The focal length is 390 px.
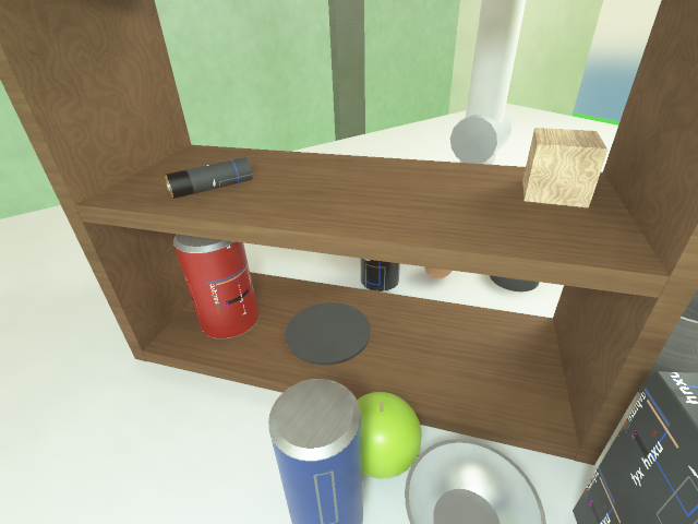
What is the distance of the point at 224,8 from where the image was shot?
2.266 m

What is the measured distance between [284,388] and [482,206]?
0.254 m

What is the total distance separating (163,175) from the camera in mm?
384

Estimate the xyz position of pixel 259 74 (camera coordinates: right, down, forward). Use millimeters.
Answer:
(-587, -1220, 2572)

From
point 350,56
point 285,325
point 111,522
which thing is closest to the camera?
point 111,522

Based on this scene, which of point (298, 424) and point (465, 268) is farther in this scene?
point (465, 268)

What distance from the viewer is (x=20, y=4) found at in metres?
0.274

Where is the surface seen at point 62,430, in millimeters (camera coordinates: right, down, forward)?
(-269, 159, 371)

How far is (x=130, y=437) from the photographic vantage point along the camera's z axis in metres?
0.363

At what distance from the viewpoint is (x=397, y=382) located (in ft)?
1.265

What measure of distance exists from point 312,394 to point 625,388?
0.220 m

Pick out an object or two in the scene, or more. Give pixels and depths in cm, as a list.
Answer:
- block [563,166]: 28.8 cm
- battery [208,177]: 33.7 cm
- coaster [327,333]: 43.9 cm
- can [319,452]: 20.7 cm

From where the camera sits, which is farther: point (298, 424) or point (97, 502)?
point (97, 502)

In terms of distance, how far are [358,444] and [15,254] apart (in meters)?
0.693

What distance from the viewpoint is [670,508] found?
20.0cm

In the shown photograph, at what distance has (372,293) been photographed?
503 mm

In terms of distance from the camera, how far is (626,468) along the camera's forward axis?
0.235m

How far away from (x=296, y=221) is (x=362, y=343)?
0.183 m
